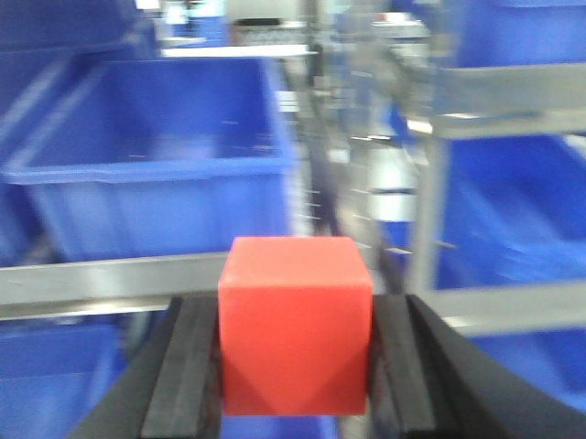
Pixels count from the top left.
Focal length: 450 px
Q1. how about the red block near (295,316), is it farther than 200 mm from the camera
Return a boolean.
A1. False

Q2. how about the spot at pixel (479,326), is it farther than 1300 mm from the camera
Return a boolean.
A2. False

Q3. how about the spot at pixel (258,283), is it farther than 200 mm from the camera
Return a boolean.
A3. False

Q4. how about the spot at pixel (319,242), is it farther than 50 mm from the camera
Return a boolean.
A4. True

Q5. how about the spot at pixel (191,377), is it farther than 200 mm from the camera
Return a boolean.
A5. False

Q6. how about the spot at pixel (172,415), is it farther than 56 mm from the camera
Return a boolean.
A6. True

